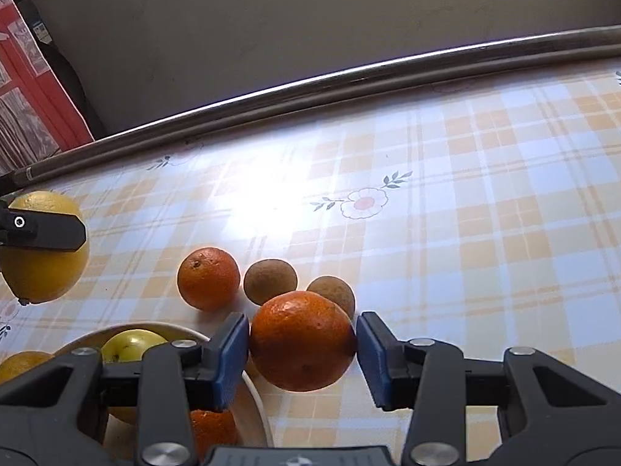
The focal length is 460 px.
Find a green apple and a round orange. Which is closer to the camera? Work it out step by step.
Green apple: at (126, 346), depth ≈ 20.2 cm
Round orange: at (300, 343), depth ≈ 12.2 cm
Depths: 12.2 < 20.2
Answer: round orange
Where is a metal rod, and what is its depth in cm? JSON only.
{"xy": [355, 88], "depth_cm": 40.4}
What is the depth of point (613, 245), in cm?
19.4
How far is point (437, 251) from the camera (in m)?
0.241
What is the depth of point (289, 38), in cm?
138.3
